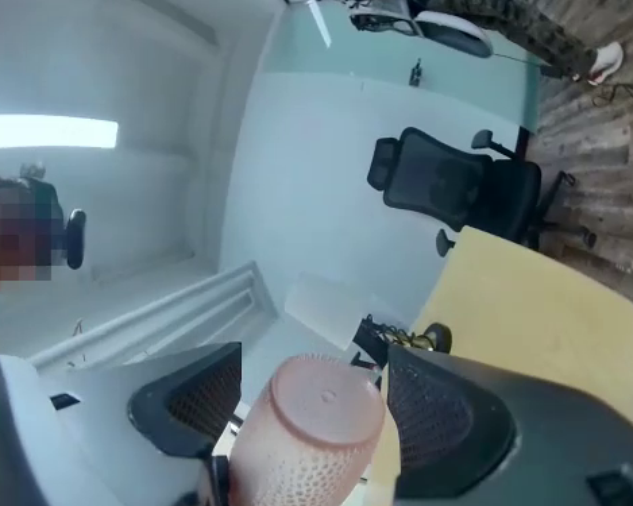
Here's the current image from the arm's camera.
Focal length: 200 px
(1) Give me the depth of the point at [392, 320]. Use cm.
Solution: 170.2 cm
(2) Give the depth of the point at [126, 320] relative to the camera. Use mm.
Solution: 899 mm
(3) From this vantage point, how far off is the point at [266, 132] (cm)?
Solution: 166.4 cm
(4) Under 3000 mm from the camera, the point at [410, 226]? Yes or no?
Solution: yes
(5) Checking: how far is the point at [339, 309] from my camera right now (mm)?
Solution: 427 mm
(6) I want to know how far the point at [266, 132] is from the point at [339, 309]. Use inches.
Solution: 71.1 in
